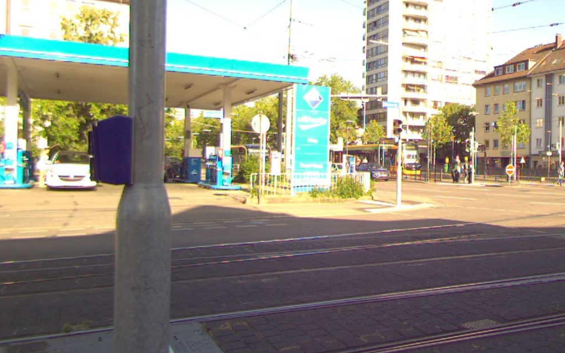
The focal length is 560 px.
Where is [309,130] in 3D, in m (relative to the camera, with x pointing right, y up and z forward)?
(0.99, 1.55, 20.00)

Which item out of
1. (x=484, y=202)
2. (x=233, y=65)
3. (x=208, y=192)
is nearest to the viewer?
(x=484, y=202)

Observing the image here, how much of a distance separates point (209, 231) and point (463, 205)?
9.50 meters

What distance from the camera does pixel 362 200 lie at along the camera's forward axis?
18.9m

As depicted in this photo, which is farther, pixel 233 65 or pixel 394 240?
pixel 233 65

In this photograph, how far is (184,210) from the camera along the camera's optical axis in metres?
15.7

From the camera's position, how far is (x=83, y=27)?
5498 cm

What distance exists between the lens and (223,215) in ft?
49.7

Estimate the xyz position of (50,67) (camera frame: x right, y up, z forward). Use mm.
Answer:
(-9214, 4276, 24754)

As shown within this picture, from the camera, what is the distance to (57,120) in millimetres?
53387

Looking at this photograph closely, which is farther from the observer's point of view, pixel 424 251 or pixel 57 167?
pixel 57 167

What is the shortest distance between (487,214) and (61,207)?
11156 mm

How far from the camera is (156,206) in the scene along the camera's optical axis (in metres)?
16.3

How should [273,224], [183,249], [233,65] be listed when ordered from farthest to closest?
[233,65] → [273,224] → [183,249]

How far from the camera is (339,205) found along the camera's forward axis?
17.2 m

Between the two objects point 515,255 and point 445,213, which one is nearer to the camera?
point 515,255

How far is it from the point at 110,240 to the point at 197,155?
23.6 m

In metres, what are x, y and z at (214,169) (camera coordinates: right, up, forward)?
(-2.95, 0.32, 26.22)

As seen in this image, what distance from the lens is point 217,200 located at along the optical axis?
1811 centimetres

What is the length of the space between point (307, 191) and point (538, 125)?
66.0 m

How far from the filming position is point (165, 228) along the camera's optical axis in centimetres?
1176

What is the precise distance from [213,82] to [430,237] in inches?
760

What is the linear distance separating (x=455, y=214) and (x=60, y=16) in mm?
49473
